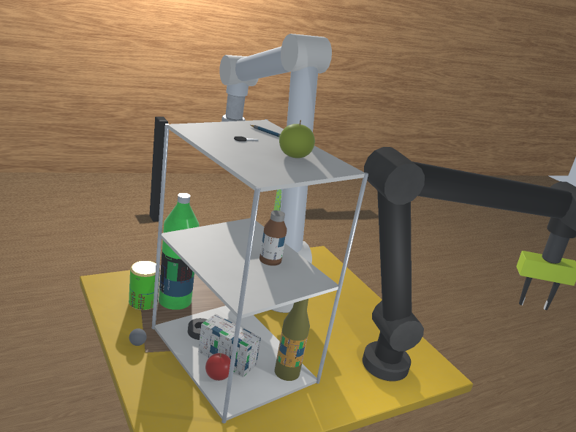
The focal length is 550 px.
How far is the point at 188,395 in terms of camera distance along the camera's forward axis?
1.186m

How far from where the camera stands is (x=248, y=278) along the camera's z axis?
1.141 m

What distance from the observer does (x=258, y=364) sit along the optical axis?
129.5 cm

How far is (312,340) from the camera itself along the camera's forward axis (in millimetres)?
1427

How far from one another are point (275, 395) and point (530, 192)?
2.379 feet

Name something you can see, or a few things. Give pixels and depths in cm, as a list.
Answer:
- bottle [273, 239]: 117.6 cm
- box [222, 343]: 124.9 cm
- ball [137, 337]: 127.8 cm

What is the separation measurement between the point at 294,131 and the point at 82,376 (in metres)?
1.501

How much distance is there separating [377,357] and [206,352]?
41.5 centimetres

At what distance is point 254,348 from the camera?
124.6cm

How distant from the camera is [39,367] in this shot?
207.5 cm

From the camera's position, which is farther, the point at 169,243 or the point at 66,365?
the point at 66,365

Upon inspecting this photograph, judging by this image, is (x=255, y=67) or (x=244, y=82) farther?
(x=244, y=82)

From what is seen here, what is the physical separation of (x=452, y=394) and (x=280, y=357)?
1.468 ft

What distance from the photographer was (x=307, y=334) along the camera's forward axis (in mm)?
1223

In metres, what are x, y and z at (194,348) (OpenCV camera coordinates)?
(-0.222, 0.315, 1.311)

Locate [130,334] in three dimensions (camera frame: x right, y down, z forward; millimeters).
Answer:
(-368, 277, 1286)

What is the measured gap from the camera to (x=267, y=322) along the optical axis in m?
1.465

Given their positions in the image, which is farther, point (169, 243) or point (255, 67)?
point (255, 67)
